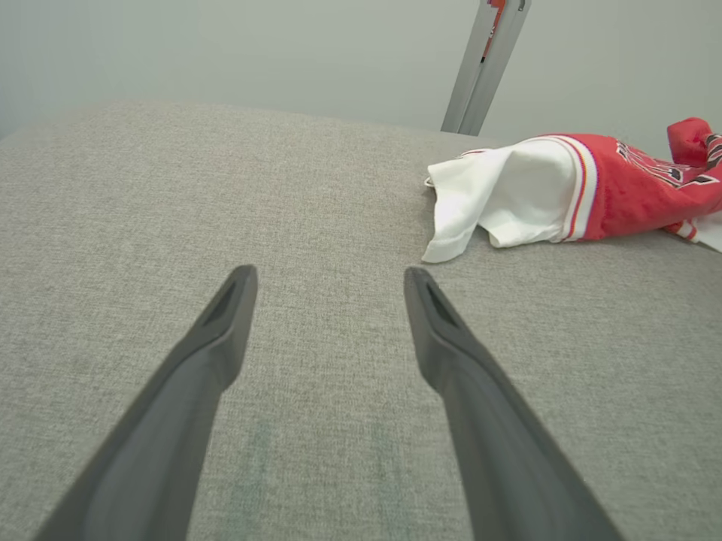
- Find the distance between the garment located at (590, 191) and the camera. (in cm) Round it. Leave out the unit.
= 24
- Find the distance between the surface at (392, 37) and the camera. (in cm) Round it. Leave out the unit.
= 60
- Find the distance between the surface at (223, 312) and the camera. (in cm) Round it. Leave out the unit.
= 8
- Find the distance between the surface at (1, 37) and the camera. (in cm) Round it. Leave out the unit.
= 56
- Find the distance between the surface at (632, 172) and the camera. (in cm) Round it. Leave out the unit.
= 24
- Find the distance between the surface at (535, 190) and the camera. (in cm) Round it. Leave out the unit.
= 24
